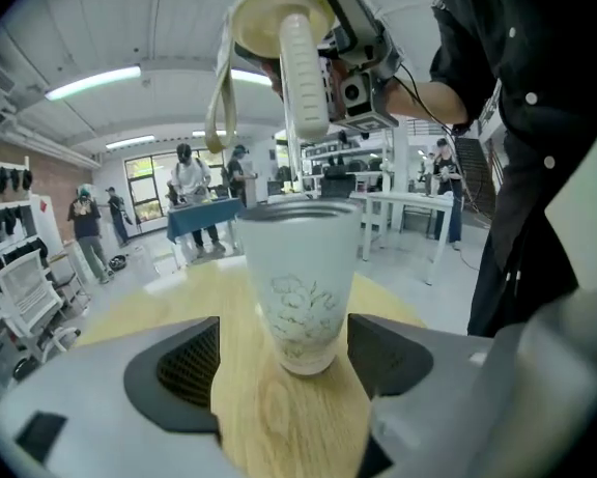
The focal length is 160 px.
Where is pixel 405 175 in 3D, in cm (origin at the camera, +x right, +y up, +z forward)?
(194.1, 112.8, 244.0)

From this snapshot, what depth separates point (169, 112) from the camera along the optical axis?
2.223 metres

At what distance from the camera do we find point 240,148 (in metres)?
2.495

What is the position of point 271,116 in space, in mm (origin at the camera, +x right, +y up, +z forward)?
(-752, 3555, 3825)

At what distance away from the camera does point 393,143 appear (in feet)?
7.809

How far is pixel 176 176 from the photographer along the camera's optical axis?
5.989 ft

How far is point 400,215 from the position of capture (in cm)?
268.5

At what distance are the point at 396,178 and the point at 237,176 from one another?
2884 millimetres

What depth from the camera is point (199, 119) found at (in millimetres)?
2849

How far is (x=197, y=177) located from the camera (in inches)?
76.00

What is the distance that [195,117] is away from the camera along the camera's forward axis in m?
2.766

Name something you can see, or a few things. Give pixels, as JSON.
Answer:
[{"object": "window", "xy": [151, 173]}]
